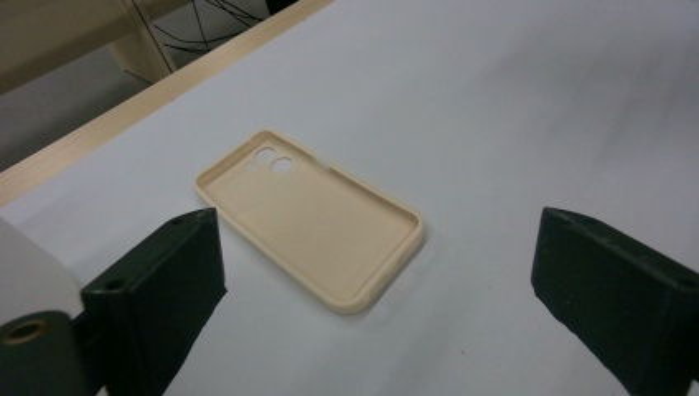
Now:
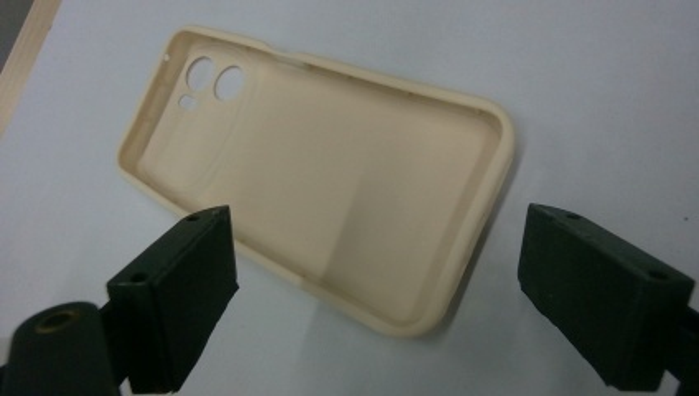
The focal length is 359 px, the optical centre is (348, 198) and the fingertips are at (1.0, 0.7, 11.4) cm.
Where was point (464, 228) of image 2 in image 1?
[387, 267]
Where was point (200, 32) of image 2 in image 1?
[276, 134]
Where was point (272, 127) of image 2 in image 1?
[299, 194]
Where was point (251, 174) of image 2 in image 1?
[277, 212]
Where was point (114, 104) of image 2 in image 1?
[200, 152]
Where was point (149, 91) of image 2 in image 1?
[231, 152]
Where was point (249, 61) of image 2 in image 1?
[298, 158]
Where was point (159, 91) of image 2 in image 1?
[235, 155]
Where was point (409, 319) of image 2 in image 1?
[343, 302]
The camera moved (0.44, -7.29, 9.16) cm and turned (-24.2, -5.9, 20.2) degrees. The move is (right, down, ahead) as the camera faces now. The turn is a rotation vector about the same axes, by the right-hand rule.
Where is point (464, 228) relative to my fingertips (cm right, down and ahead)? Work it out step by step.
In image 1: (387, 267)
Lens distortion: small
Without the rotation = (387, 267) rotated by (24.2, 5.9, -20.2) degrees = (421, 90)
Shift in y = 90 − 228 = -138 px
Pixels from centre = 90 − 198 = -108 px
Depth = (focal length × move down − pixels from centre × move ahead) ÷ shift = (359 × (-7.29) − (-108) × 9.16) ÷ (-138) = (-2617.11 − (-989.28)) ÷ (-138) = -1627.83 ÷ (-138) = 11.8 cm
Right of the camera = (x − centre x) × depth ÷ focal length = (464 − 348) × 11.8 ÷ 359 = 3.8 cm
Down from the camera = (y − centre y) × depth ÷ focal length = (228 − 198) × 11.8 ÷ 359 = 1.0 cm
From the fingertips = (right, down, depth) − fingertips = (3.8, 1.0, 11.8) − (1.0, 0.7, 11.4) = (2.8, 0.3, 0.4) cm
If I closed now, would that point be between the fingertips? maybe
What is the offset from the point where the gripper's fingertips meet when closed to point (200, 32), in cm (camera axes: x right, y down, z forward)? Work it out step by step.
In image 1: (276, 134)
Lens distortion: small
Without the rotation = (276, 134) rotated by (24.2, 5.9, -20.2) degrees = (255, -11)
Shift in x = 255 − 200 = 55 px
Pixels from centre = 255 − 348 = -93 px
Depth = (focal length × move right − pixels from centre × move ahead) ÷ shift = (359 × 0.44 − (-93) × 9.16) ÷ 55 = (157.96 − (-851.88)) ÷ 55 = 1009.84 ÷ 55 = 18.4 cm
Right of the camera = (x − centre x) × depth ÷ focal length = (200 − 348) × 18.4 ÷ 359 = -7.6 cm
Down from the camera = (y − centre y) × depth ÷ focal length = (32 − 198) × 18.4 ÷ 359 = -8.5 cm
From the fingertips = (right, down, depth) − fingertips = (-7.6, -8.5, 18.4) − (1.0, 0.7, 11.4) = (-8.6, -9.2, 7.0) cm
If I closed now, would that point be between the fingertips? no
